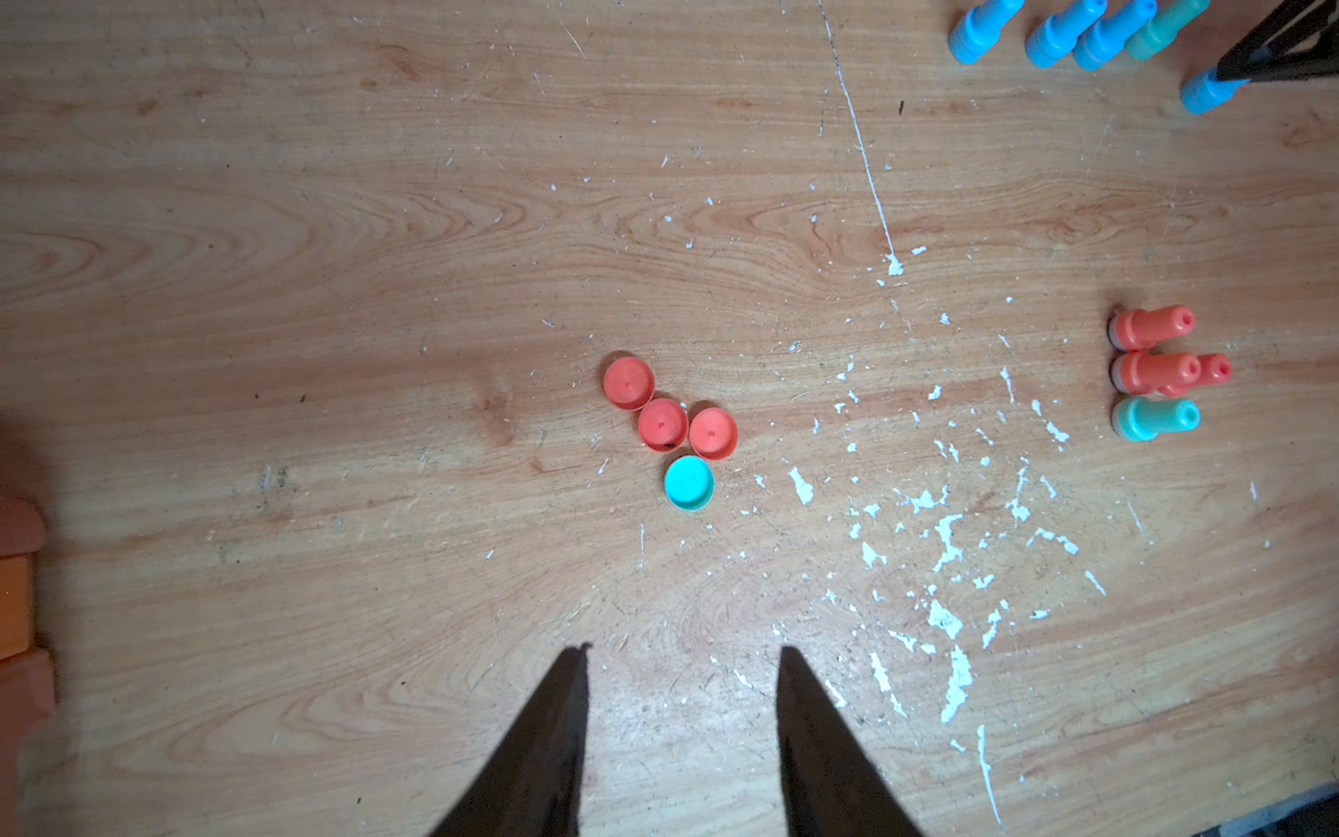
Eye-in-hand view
Question: How far into the scene is the orange cap at (713, 434), counting from the camera?
Answer: Approximately 25.2 cm

Question: What's the minimum gripper opening that fits around the orange-red round plastic cap at (630, 381)?
Answer: Approximately 2.7 cm

